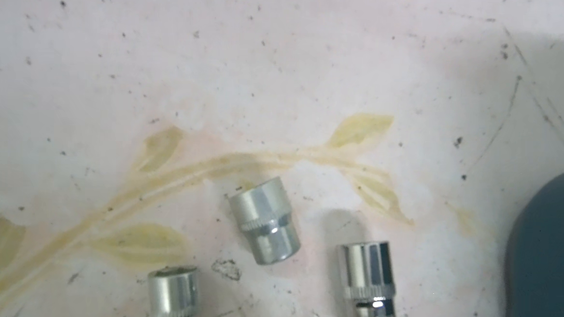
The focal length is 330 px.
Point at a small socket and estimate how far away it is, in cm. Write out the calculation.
Pixel: (172, 283)
Edges: (151, 313), (198, 311)
Size in pixels = √((198 - 151)² + (313 - 311)²) = 47 px
Physical size ≈ 1.3 cm
Distance = focal length · physical size / size in pixels = 330 · 1.3 / 47 = 9.1 cm
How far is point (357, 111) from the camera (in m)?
0.127
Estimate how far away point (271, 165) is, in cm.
11.9
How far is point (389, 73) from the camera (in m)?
0.132
